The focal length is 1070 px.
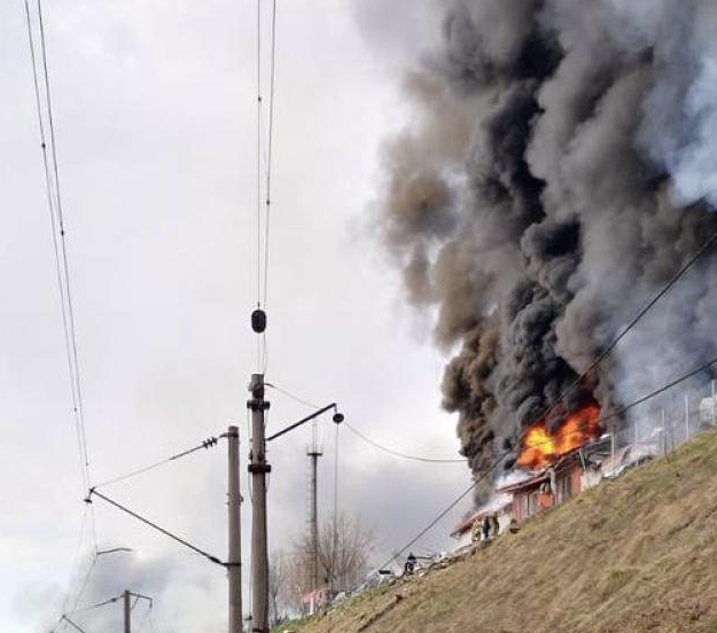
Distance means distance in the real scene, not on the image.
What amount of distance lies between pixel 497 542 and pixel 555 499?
607 cm

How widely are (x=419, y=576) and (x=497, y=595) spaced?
1811 cm

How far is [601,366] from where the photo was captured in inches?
1767

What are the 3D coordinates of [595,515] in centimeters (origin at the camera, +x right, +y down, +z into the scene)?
(621, 521, 2753)

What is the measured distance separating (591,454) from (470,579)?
8.15 meters

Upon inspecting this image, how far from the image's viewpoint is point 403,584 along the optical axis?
4625 centimetres

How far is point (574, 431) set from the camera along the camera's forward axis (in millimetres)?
43377

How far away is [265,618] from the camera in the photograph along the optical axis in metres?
26.6

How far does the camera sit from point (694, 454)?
26065 millimetres

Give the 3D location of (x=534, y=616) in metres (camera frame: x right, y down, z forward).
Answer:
(3.81, 6.51, 22.68)

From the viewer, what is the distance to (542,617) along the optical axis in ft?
72.7

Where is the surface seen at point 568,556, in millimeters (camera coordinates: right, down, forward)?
(5121, 5864, 25599)

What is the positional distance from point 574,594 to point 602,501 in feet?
22.3

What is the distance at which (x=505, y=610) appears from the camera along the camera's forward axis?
81.7 ft

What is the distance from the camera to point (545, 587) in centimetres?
2433

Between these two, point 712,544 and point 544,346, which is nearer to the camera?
point 712,544

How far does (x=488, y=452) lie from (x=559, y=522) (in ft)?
60.9

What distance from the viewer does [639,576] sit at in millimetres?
20003

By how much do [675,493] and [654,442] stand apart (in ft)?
31.9
